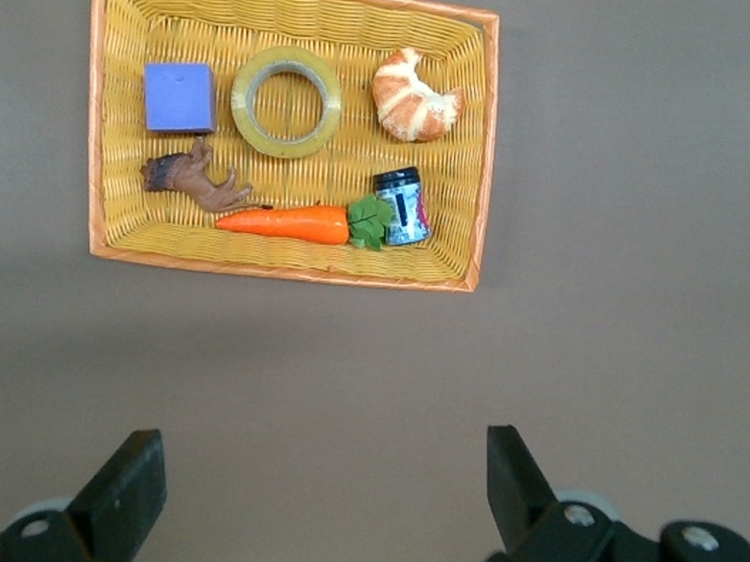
Is the tape or the basket at (155, 13) wider in reality? -> the basket
Left or right: in which direction does the basket at (155, 13) need to move to be horizontally centred, with the camera kept still? -> right
one word, left or right: which side of the golden croissant is the tape on in the picture? -> left
Image question: is the golden croissant up or down from the basket at (155, 13)? -> down
